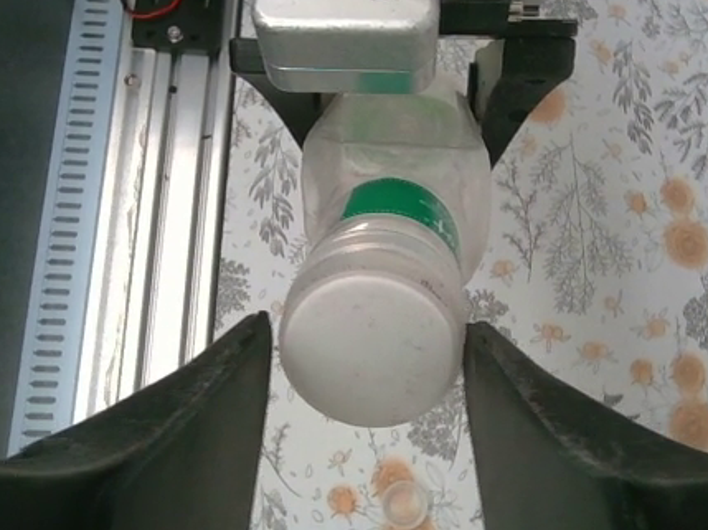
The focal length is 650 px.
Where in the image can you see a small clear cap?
(406,504)

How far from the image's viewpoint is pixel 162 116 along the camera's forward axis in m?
0.516

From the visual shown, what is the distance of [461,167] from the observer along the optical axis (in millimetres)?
192

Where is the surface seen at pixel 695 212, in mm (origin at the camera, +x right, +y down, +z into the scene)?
(289, -45, 537)

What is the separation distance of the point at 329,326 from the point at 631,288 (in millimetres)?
448

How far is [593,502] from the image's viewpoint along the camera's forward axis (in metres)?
0.061

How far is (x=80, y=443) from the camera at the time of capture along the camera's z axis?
0.257 feet

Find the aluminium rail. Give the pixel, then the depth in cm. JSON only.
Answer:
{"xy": [155, 236], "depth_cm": 49.7}

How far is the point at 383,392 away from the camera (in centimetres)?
13.9

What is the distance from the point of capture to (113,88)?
1.696ft

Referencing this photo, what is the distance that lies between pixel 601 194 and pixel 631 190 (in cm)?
2.7

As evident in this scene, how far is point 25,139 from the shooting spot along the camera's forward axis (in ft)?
1.650

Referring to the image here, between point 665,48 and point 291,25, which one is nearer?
point 291,25

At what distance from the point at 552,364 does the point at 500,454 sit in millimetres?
420

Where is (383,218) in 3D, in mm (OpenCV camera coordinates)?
(7, -11, 152)

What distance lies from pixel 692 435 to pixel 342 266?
0.469 metres

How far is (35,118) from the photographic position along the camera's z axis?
1.664 feet

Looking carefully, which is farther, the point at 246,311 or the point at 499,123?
the point at 246,311

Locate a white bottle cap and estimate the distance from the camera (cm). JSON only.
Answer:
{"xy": [370, 347], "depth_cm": 13.5}

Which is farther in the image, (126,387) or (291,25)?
(126,387)
